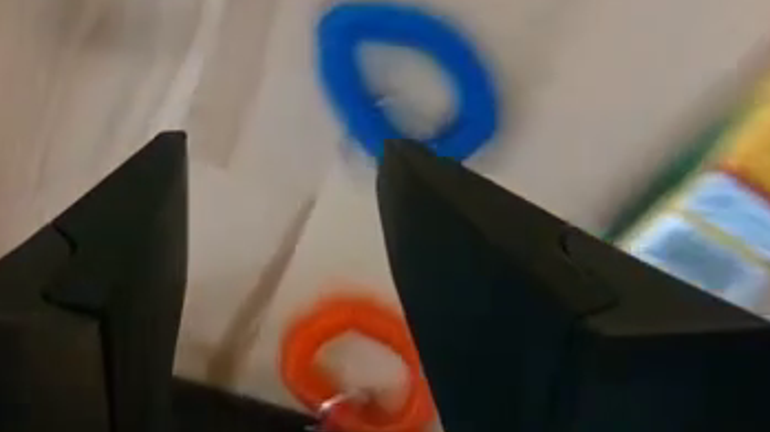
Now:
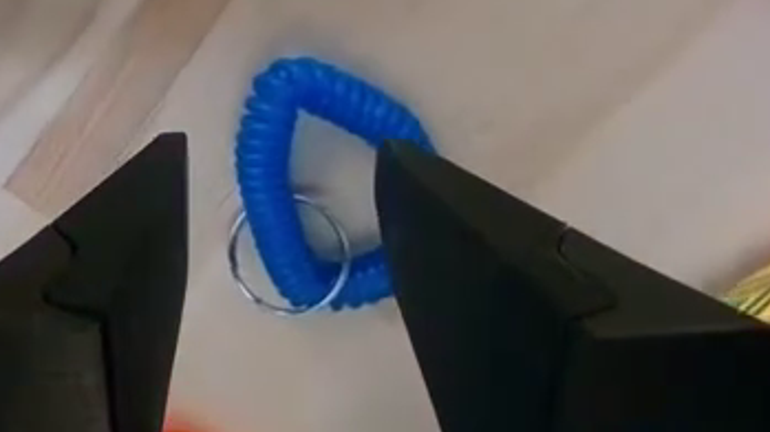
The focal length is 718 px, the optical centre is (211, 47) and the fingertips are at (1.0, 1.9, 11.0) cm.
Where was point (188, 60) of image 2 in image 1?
[271, 26]
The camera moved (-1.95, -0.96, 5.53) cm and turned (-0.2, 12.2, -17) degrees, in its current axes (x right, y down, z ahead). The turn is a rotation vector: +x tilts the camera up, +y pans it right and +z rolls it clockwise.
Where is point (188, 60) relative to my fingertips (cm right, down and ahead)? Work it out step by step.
In image 1: (271, 26)
Lens distortion: small
Corrected for the turn = (271, 26) rotated by (0.2, -12.2, 17) degrees = (124, 19)
Parallax in x = 124 − 188 = -64 px
Pixels from centre = 124 − 211 = -87 px
Depth = (focal length × move right − pixels from centre × move ahead) / parallax = (718 × (-1.95) − (-87) × 5.53) / (-64) = (-1400.1 − (-481.11)) / (-64) = -918.99 / (-64) = 14.4 cm
Right of the camera = (x − centre x) × depth / focal length = (188 − 211) × 14.4 / 718 = -0.5 cm
Down from the camera = (y − centre y) × depth / focal length = (60 − 47) × 14.4 / 718 = 0.3 cm
Offset = (right, down, depth) − fingertips = (-0.5, 0.3, 14.4) − (1.0, 1.9, 11.0) = (-1.5, -1.6, 3.4) cm
Between the fingers? no
